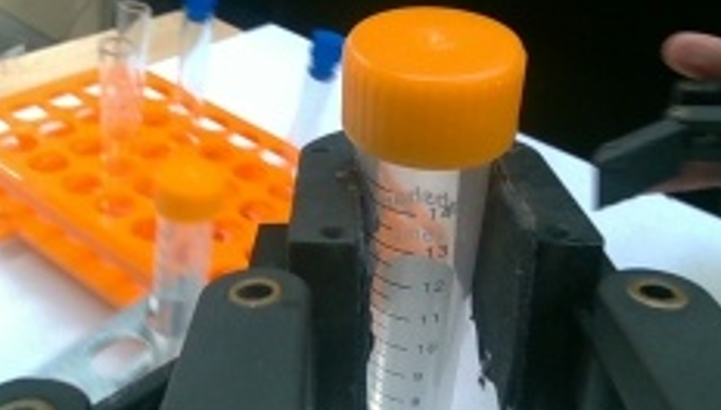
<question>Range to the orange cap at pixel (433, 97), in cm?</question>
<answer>8.3</answer>
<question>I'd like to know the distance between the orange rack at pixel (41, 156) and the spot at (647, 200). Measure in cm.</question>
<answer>39.5</answer>
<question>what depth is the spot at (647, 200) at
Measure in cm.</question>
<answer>48.5</answer>
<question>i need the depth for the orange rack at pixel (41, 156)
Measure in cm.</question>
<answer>31.6</answer>
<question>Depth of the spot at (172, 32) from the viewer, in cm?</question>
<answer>61.2</answer>
